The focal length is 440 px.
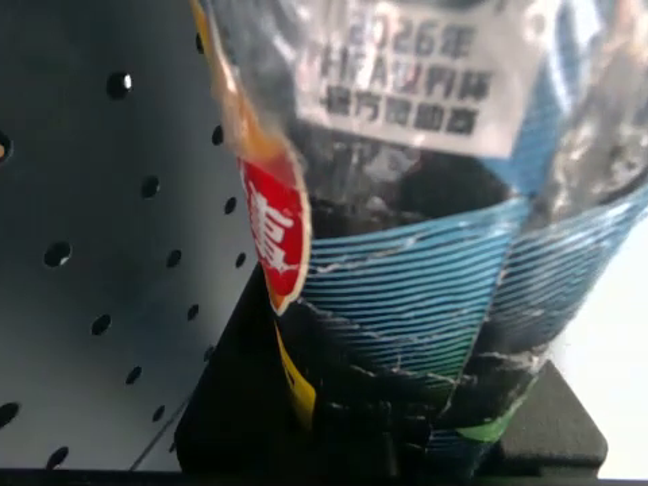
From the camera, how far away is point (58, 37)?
7.7cm

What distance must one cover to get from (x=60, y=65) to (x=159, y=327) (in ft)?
0.262

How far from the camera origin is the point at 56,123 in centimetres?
8.3

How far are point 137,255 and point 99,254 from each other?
0.48 inches

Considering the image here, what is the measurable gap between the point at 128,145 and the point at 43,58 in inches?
0.99

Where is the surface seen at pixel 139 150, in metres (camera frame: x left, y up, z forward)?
(0.042, 0.021, 0.103)

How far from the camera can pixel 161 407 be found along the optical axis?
0.152 m

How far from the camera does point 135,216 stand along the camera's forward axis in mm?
109

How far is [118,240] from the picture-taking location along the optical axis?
0.107m

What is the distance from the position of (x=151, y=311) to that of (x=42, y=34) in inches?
3.00

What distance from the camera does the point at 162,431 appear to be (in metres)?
0.160

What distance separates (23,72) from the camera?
75mm

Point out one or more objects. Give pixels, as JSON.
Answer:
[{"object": "plastic-wrapped chip can", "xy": [438, 270]}]

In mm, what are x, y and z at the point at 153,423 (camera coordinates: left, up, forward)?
(58, -62, 151)

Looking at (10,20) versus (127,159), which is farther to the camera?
(127,159)

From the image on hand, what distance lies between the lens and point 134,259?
0.114m
